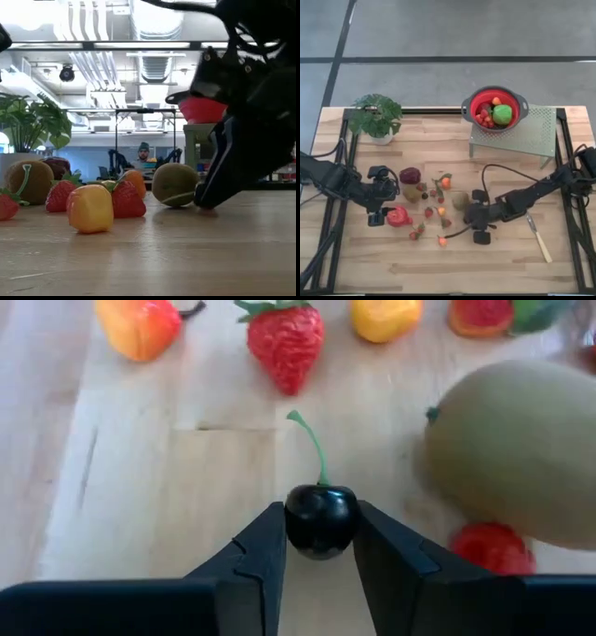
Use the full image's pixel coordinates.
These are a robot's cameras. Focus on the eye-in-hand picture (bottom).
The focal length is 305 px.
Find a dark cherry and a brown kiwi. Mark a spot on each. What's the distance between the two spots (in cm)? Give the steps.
Dark cherry: at (319, 518), depth: about 9.4 cm
Brown kiwi: at (514, 449), depth: about 8.4 cm
Gap across the image: about 5.7 cm
Depth gap = 9.4 - 8.4 = 1.0 cm
Distance = sqrt(gap across the image^2 + depth gap^2) = sqrt(5.7^2 + 1.0^2) = 5.8 cm
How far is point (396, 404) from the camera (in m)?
0.132
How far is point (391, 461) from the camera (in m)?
0.125
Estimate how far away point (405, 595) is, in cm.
6.4
